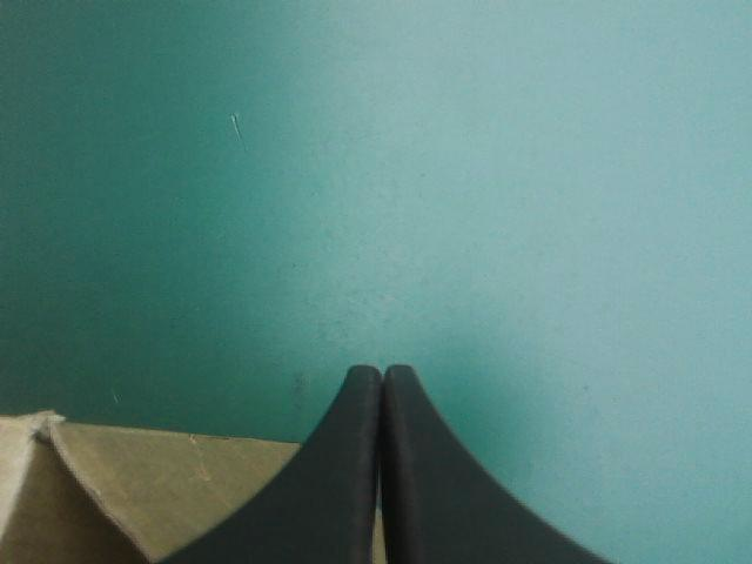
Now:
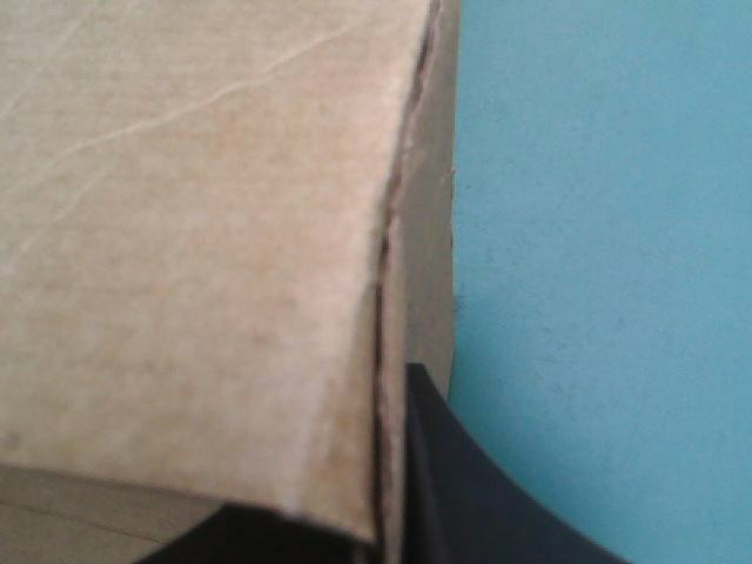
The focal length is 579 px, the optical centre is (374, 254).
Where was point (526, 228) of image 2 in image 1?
[351, 299]
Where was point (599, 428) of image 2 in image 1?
hidden
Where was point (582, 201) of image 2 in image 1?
[395, 267]
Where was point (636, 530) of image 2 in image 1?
out of view
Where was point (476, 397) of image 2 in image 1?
hidden
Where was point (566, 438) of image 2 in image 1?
hidden
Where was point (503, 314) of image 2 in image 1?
hidden
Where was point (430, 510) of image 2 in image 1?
on the gripper
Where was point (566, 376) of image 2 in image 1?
hidden
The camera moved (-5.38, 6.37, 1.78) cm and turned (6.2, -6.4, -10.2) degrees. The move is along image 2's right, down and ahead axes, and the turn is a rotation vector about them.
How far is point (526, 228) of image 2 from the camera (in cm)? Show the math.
In image 1: (351, 299)
Lens distortion: small
With the camera's turn undone = (351, 299) rotated by (-6.2, 6.4, 10.2) degrees = (402, 364)
Disparity in y = 364 − 228 = 136 px
Pixels from centre = 364 − 254 = 110 px
Depth = (focal length × move down − pixels from centre × move ahead) ÷ disparity = (579 × 6.37 − 110 × 1.78) ÷ 136 = (3688.23 − 195.8) ÷ 136 = 3492.43 ÷ 136 = 25.7 cm
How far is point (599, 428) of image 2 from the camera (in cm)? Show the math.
In image 1: hidden, so can't triangulate
Estimated depth ≈ 22.8 cm
